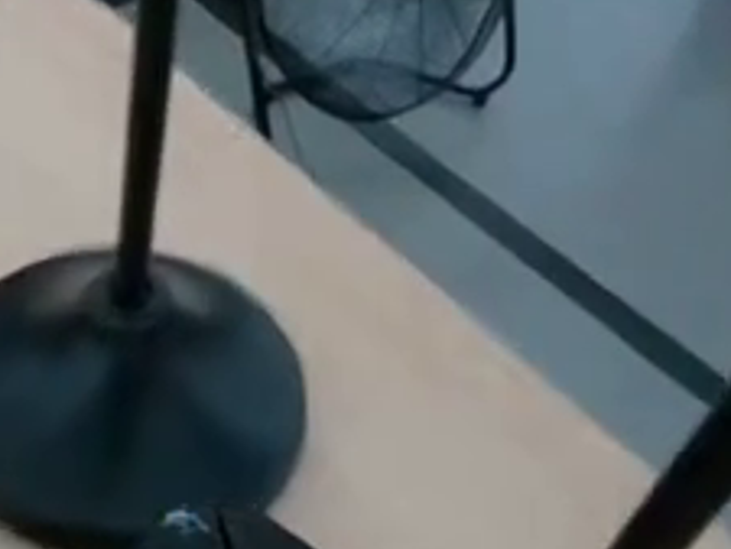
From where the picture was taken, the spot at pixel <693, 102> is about 7 feet away.
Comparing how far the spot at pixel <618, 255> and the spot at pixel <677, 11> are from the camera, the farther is the spot at pixel <677, 11>.
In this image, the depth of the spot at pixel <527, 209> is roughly 6 feet.
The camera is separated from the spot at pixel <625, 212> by 6 feet.
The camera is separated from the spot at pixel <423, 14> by 6 feet.
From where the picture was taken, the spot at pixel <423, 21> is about 6 feet away.
